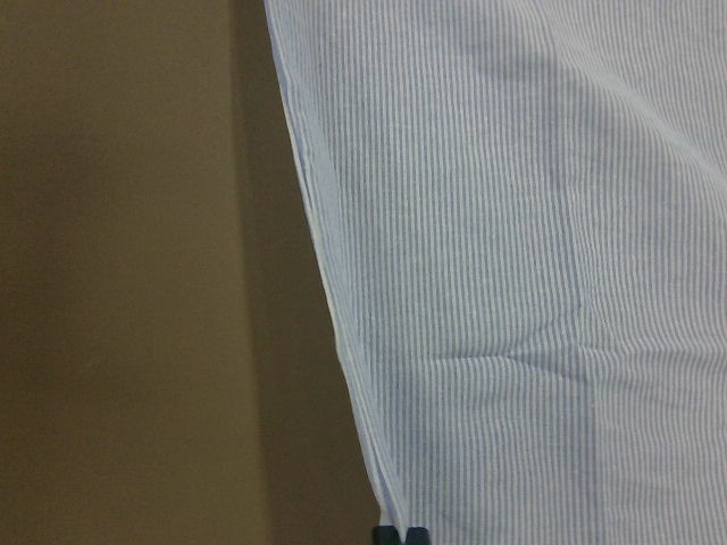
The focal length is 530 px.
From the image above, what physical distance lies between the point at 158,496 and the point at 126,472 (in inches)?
0.55

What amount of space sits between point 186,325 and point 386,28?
14.8 centimetres

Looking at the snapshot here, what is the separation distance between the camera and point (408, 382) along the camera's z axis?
200 millimetres

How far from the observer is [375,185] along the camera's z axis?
21.3 cm

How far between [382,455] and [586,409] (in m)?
0.08

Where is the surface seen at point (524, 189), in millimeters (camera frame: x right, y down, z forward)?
(67, -36, 221)

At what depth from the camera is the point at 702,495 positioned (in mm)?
208

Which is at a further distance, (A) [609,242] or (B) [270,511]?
(A) [609,242]

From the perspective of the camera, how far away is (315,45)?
221mm

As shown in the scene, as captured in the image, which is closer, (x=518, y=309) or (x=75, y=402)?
(x=75, y=402)

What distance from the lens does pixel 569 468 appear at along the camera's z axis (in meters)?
0.20

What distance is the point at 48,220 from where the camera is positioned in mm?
197

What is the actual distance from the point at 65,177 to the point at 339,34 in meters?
0.12

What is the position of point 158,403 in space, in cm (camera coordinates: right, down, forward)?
(-7.4, 4.6, 19.1)

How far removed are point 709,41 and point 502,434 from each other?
207 millimetres

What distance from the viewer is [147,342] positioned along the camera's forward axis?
7.62 inches

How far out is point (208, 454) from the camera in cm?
19.0

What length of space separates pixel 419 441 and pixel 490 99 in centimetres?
14.4

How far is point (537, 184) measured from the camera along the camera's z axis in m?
0.22

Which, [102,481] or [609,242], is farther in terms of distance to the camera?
[609,242]

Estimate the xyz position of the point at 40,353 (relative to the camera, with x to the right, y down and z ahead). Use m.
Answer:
(-0.116, 0.028, 0.188)
